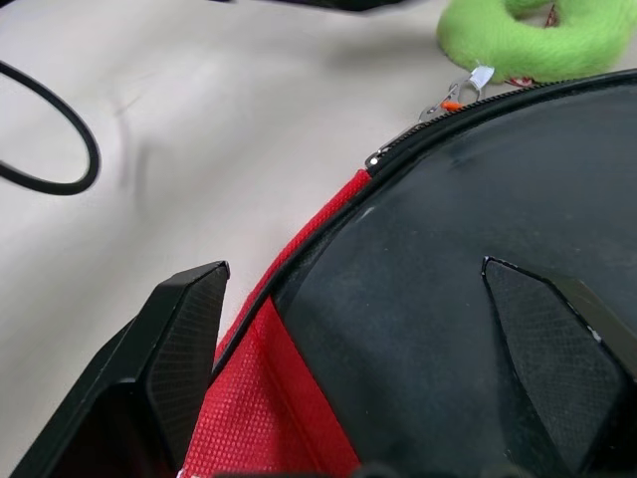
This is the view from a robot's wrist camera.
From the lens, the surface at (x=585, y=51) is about 0.154 m away.
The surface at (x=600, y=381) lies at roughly 0.063 m from the camera.
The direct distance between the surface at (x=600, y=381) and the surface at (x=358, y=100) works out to 0.149 m.
